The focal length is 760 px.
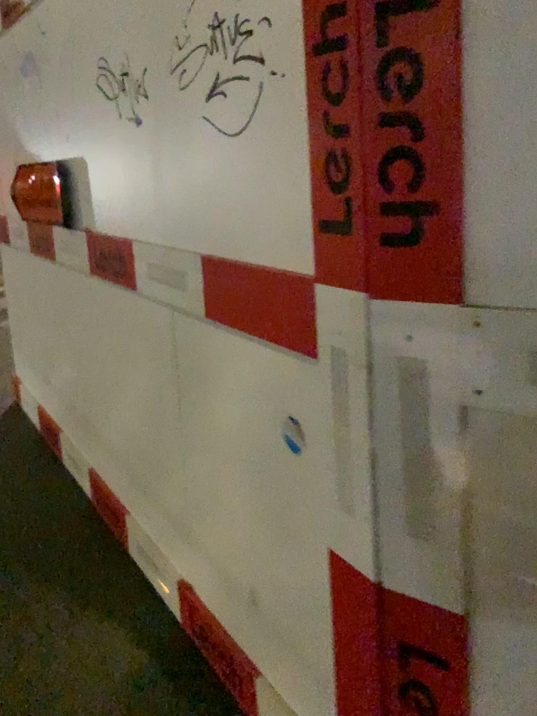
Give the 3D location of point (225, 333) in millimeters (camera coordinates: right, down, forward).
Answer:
(-98, -55, 1723)

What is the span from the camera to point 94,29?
2.20 metres

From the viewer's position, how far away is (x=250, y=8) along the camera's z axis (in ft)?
4.51

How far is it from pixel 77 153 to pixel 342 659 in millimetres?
1888

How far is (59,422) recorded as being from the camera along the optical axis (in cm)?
363

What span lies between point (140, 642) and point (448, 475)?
1.43 metres

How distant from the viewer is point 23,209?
3.54 meters

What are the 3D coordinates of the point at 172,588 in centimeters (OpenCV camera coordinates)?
(-30, 71, 236)

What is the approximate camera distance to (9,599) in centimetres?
249

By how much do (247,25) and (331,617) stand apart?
1.14m

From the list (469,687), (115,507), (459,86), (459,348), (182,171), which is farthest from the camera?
(115,507)

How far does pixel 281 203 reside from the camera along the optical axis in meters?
1.39

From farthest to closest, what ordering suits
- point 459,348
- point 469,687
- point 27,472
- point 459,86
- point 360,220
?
point 27,472, point 469,687, point 360,220, point 459,348, point 459,86

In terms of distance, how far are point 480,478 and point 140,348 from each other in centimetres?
138

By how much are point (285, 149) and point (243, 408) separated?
608 mm

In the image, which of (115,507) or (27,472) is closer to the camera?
(115,507)

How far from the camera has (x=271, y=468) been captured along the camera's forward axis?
5.33 ft

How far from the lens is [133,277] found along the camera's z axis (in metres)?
2.19

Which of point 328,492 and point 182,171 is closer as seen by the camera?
point 328,492

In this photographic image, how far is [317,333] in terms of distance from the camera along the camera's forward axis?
1.31 m

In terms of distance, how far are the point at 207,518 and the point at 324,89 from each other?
124 cm

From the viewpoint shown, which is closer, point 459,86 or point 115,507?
point 459,86

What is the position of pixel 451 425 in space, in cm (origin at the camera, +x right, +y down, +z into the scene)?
(27, 10, 114)
